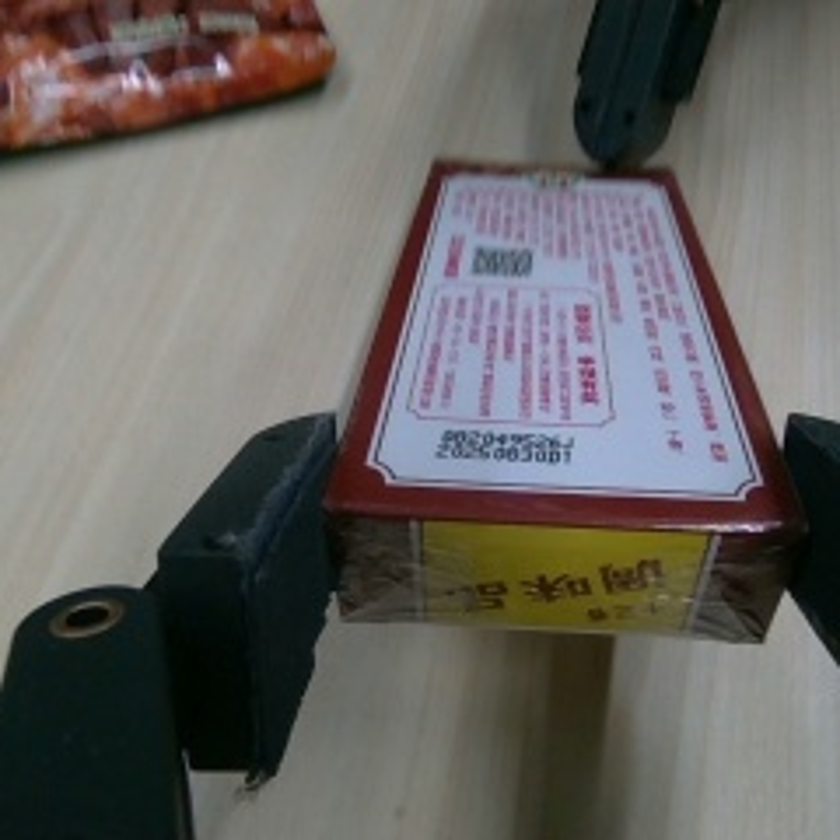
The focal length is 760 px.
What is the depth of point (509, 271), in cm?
13.0
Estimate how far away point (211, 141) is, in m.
0.219
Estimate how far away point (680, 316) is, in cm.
11.5
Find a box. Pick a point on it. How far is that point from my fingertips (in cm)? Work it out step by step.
Where the fingertips would meet: pixel (558, 470), depth ≈ 11.4 cm
Box: pixel (561, 498), depth ≈ 8.3 cm
Ahead = object depth - fingertip depth = 8.3 - 11.4 = -3.1 cm
Right of the fingertips ≈ -0.2 cm
Down from the fingertips ≈ 0.1 cm
Straight-line distance = √(ahead² + right² + down²) = √((-3.1)² + (-0.2)² + 0.1²) = 3.1 cm
